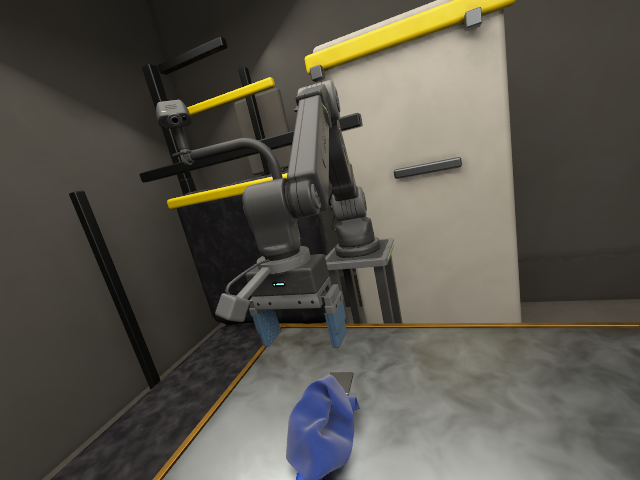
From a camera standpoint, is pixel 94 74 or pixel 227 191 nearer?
pixel 227 191

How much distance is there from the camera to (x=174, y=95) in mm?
2514

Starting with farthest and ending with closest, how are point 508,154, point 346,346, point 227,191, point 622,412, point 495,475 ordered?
1. point 508,154
2. point 227,191
3. point 346,346
4. point 622,412
5. point 495,475

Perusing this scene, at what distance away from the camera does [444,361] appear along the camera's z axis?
1.829 feet

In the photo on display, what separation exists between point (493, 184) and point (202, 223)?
1.382 metres

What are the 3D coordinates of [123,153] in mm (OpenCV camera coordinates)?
(-1338, -589, 2043)

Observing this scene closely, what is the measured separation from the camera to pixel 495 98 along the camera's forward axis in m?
1.329

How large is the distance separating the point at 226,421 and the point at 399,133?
1410mm

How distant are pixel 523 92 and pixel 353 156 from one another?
1107 mm

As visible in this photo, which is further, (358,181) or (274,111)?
(274,111)

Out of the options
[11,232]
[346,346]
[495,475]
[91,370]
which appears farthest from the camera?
[91,370]

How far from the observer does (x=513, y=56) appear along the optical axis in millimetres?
1726

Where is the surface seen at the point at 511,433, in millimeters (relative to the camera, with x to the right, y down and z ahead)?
(257, 259, 402)

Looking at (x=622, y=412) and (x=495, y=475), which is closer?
(x=495, y=475)

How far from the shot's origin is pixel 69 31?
1.812 metres

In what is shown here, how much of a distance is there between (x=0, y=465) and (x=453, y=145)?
2.539 metres

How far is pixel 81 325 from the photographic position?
1.699m

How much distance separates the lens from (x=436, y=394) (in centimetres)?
48.9

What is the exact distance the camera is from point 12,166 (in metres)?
1.497

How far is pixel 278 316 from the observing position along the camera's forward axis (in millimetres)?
1396

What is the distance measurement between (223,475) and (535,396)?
473 millimetres

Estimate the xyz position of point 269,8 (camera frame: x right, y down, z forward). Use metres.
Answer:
(-0.351, -1.607, 2.082)

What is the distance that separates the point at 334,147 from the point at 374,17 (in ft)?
5.777
